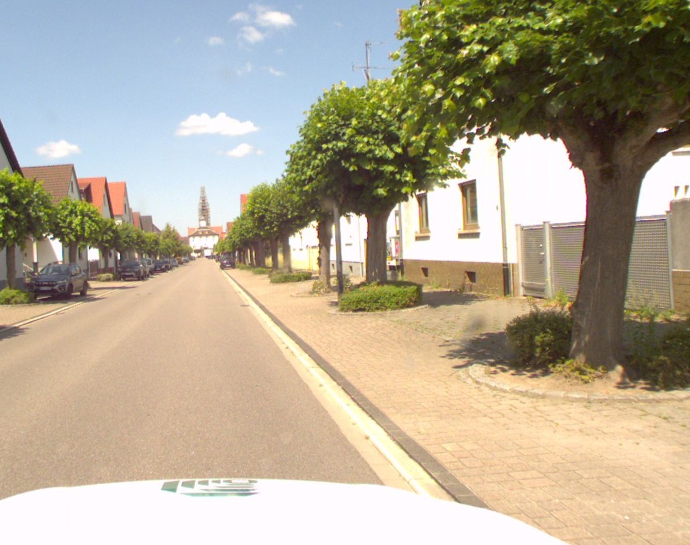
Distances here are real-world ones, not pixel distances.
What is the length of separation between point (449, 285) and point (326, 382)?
12.2m

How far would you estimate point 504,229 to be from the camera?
15.3 meters

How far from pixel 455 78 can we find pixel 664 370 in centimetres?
340

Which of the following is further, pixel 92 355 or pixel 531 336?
pixel 92 355

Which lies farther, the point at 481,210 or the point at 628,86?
the point at 481,210

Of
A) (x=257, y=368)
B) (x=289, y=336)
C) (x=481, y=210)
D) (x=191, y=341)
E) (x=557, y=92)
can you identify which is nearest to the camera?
(x=557, y=92)

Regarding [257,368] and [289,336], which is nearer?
[257,368]

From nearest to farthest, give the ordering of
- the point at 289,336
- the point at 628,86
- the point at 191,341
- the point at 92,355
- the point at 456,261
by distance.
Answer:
the point at 628,86 < the point at 92,355 < the point at 191,341 < the point at 289,336 < the point at 456,261

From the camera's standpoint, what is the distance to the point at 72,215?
29962mm

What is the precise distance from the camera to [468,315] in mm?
12327

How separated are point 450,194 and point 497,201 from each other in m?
2.92

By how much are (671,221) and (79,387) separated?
9.22 metres

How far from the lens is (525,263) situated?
15094 mm

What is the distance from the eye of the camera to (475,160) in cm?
1686

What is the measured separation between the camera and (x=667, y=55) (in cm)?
506

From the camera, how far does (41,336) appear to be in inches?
451

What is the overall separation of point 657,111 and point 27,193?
20.8 m

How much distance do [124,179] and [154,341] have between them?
6995cm

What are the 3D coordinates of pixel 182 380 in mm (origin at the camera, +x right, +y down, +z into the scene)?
(-2017, 1319, 7056)

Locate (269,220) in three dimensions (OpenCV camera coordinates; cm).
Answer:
(-377, -248, 2838)

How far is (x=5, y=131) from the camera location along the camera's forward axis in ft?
91.9

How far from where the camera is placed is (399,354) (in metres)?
8.69

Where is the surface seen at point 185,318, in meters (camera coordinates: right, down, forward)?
(-3.97, 1.15, 14.19)
